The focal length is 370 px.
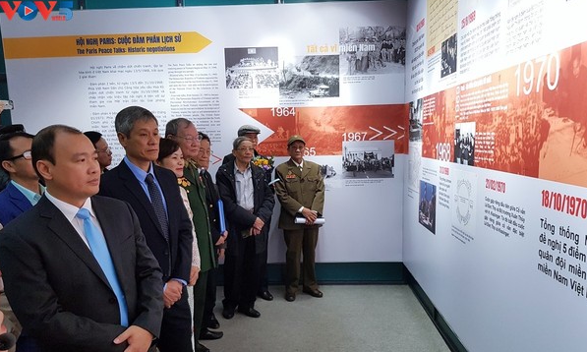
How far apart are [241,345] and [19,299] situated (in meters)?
2.04

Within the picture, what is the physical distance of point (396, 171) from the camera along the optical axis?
4.00 m

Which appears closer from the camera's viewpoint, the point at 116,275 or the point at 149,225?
the point at 116,275

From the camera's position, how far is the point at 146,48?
391 cm

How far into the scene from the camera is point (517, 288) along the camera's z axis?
1.80 m

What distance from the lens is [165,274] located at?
185cm

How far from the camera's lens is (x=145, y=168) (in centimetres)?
184

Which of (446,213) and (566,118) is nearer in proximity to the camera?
(566,118)

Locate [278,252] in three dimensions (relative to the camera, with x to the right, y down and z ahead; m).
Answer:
(-0.16, 0.85, 4.13)

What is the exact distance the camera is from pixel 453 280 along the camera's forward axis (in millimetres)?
2609

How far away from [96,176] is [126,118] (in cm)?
61

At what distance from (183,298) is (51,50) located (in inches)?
135

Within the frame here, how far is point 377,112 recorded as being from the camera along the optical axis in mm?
3960

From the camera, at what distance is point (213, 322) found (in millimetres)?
3171

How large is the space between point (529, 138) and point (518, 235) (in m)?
0.47

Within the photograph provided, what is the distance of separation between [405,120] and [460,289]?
197 cm

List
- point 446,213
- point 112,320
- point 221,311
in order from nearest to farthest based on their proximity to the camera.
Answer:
1. point 112,320
2. point 446,213
3. point 221,311

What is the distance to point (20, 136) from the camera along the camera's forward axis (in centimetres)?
184

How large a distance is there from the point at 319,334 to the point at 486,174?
5.98ft

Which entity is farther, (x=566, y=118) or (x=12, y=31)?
(x=12, y=31)

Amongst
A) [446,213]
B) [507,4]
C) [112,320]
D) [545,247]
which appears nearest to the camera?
[112,320]

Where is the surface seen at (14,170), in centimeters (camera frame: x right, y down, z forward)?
(-132, -3, 176)

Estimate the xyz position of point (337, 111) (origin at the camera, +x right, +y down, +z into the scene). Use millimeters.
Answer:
(477, -694, 3969)
